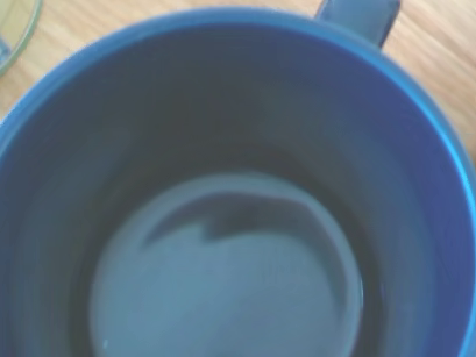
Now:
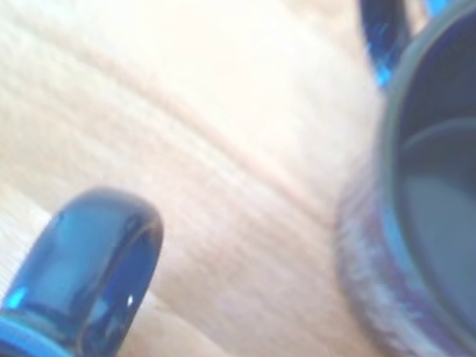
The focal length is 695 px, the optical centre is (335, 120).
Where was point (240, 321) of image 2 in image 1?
hidden
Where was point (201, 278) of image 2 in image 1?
hidden
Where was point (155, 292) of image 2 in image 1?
hidden
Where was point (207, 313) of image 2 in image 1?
hidden
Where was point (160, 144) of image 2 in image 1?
out of view
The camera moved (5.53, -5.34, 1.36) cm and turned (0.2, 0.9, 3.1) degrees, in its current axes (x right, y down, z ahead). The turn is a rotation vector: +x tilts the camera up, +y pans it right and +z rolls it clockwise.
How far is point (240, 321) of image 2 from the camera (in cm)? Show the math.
Match in image 1: hidden, so can't triangulate
Estimated depth ≈ 22.7 cm
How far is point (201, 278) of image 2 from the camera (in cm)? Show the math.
Match in image 1: hidden, so can't triangulate
Estimated depth ≈ 23.0 cm
